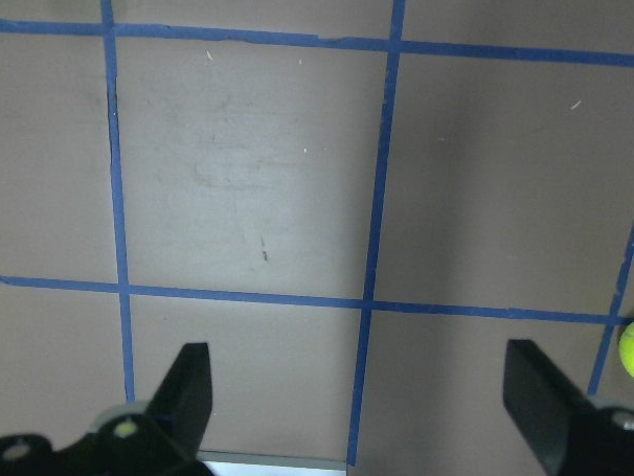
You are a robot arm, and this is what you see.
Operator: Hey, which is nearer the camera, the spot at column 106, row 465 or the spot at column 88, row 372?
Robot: The spot at column 106, row 465
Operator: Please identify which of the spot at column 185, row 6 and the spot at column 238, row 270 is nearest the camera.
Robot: The spot at column 185, row 6
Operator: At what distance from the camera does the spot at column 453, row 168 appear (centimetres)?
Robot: About 43.4 centimeters
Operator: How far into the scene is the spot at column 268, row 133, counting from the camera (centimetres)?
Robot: About 42.9 centimeters
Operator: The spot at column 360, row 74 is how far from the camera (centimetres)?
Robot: About 41.1 centimeters
